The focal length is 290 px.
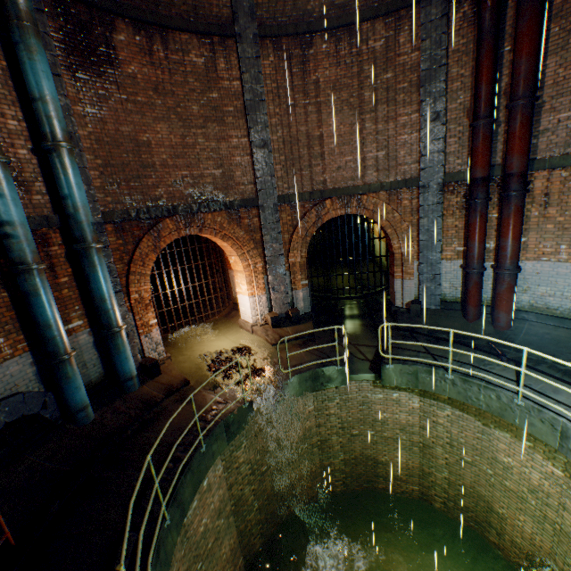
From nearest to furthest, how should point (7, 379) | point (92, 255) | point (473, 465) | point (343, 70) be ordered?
point (7, 379), point (92, 255), point (473, 465), point (343, 70)

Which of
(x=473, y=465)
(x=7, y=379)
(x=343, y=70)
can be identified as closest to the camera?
(x=7, y=379)

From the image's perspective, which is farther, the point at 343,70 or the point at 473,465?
the point at 343,70

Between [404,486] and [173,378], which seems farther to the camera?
[404,486]

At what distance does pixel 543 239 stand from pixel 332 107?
24.4 feet

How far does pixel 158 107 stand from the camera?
812 centimetres

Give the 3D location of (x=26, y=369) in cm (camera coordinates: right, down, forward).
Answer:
(-539, 175, 594)

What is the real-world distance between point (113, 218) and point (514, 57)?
1077 cm

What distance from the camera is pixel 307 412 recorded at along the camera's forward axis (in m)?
8.73

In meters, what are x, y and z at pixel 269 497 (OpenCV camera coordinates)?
(-0.47, 6.35, 8.55)

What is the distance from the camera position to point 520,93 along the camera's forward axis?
6953 mm

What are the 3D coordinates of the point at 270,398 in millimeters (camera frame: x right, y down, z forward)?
(-408, 3132, 7922)

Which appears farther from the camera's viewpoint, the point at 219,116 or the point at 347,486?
the point at 347,486

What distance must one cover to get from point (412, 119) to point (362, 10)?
3.51 metres

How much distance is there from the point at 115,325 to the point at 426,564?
12.8 metres

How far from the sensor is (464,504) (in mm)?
8242

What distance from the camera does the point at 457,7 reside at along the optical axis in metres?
7.80

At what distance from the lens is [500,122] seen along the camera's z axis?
7.89 metres

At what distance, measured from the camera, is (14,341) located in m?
5.77

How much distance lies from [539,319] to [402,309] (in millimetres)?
3801

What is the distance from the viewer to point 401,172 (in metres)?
9.56

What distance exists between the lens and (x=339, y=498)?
9812 millimetres

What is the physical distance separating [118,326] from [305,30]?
10.4 m
